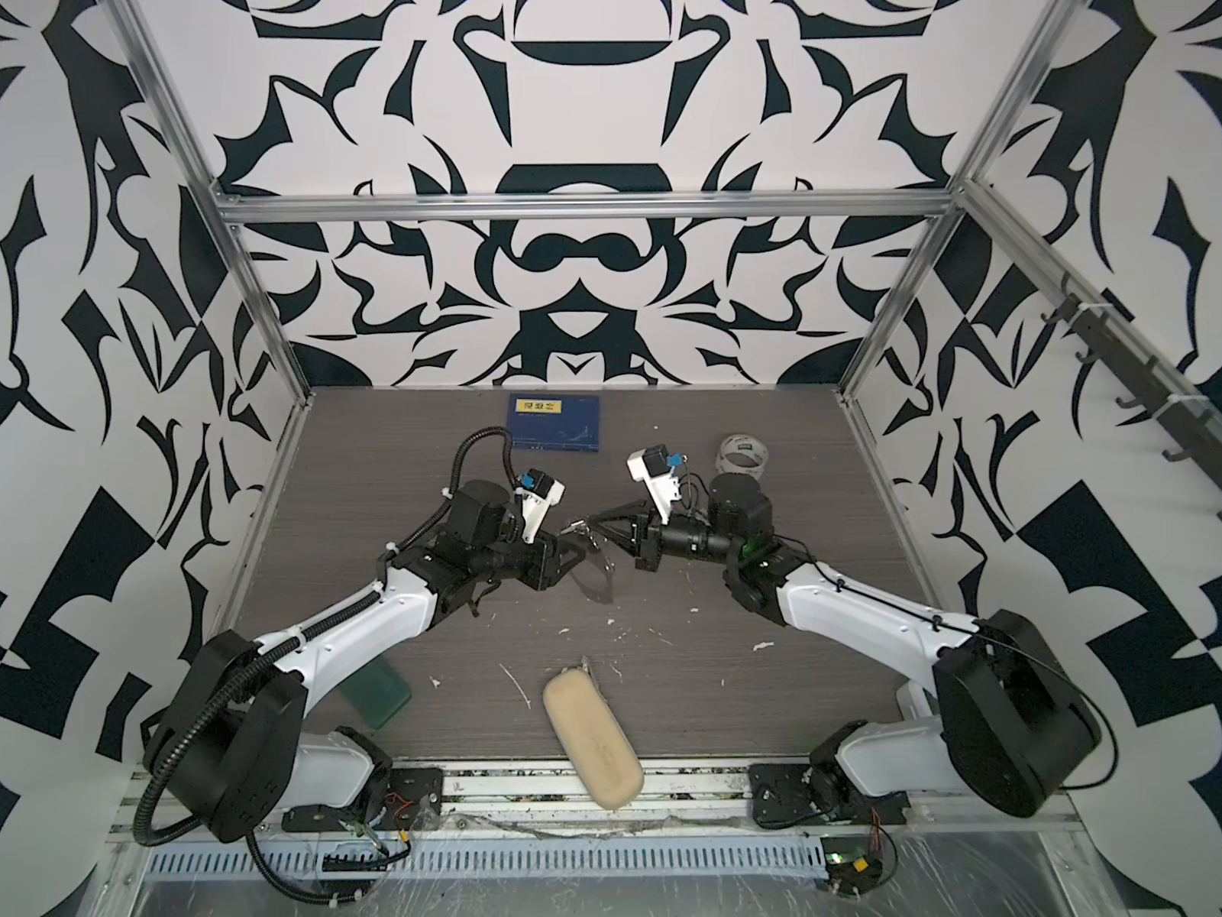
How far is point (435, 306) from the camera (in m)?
1.120
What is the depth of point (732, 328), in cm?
117.5
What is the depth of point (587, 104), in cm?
84.4
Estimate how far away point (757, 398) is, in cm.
123.3
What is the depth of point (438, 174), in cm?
92.2
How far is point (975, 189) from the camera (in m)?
0.893
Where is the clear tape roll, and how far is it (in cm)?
(735, 454), 112.2 cm
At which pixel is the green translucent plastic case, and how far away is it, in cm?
(379, 692), 83.1 cm
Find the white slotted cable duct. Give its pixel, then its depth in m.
(538, 856), 0.717 m
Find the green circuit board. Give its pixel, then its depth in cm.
(848, 860), 72.2 cm
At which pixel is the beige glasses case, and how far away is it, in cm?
(599, 740), 76.2 cm
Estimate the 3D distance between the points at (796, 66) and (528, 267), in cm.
49.8
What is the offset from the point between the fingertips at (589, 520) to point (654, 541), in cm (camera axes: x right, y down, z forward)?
7.4, 1.5, -7.8
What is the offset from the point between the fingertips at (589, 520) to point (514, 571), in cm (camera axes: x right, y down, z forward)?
-9.7, 5.8, -4.3
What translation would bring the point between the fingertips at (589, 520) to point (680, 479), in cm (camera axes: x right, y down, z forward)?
11.0, -5.8, -5.4
